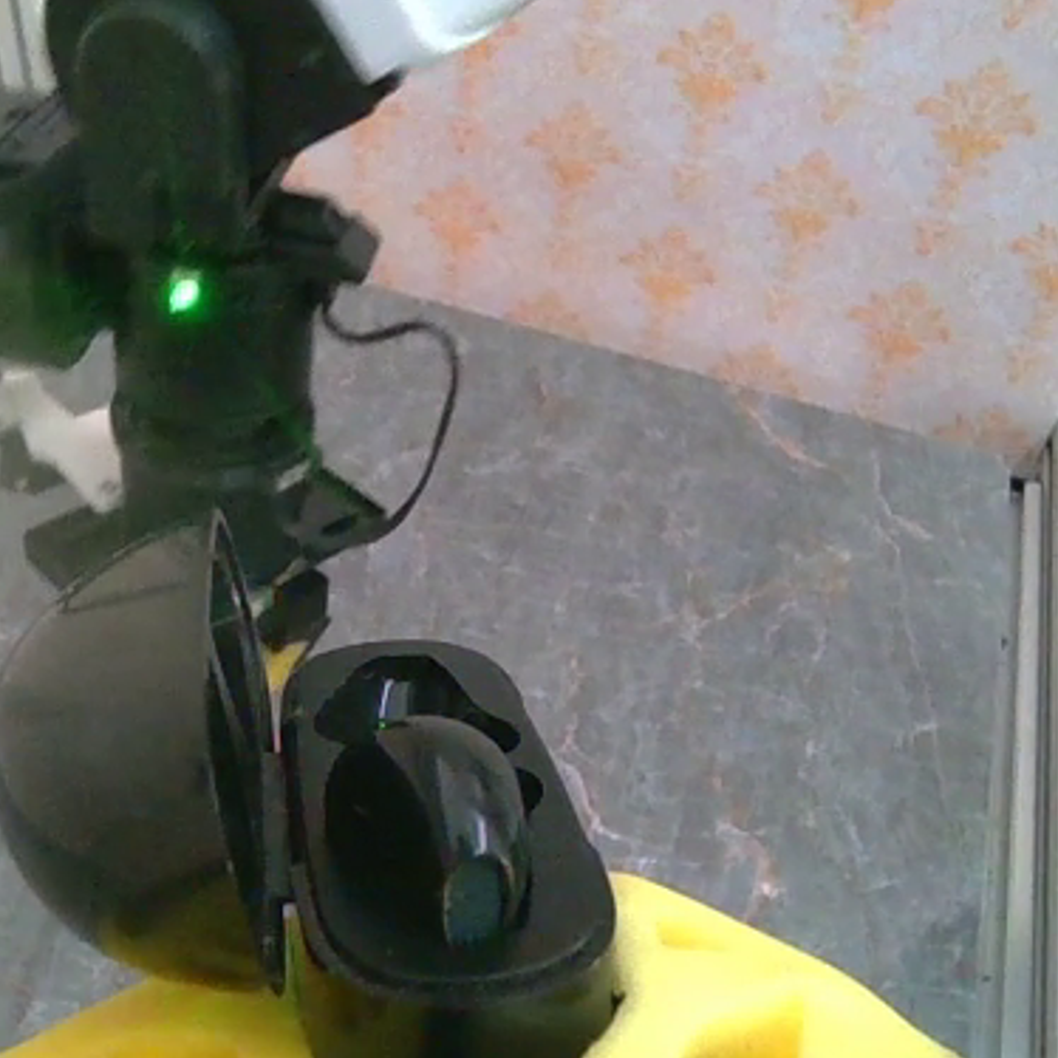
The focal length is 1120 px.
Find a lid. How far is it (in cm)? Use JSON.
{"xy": [137, 796], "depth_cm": 6.1}
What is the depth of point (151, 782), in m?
0.06
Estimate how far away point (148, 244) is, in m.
0.26
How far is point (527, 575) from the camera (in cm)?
52.9
